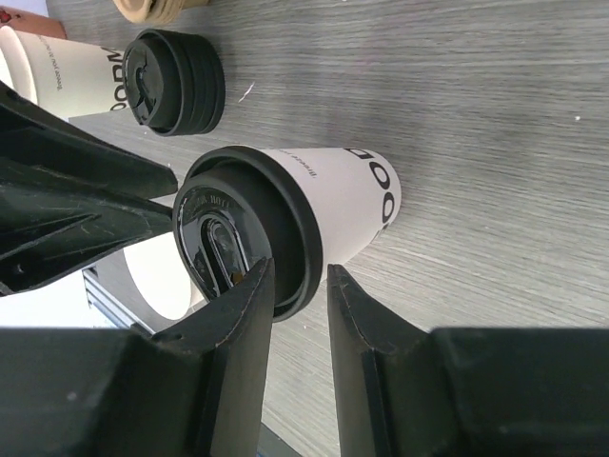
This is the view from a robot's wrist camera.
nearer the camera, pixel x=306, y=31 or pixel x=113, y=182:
Pixel x=113, y=182.
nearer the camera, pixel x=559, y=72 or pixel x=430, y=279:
Pixel x=559, y=72.
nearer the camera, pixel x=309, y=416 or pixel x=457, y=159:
Pixel x=457, y=159.
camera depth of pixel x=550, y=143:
19 cm.
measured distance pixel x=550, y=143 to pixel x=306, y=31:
17 cm.
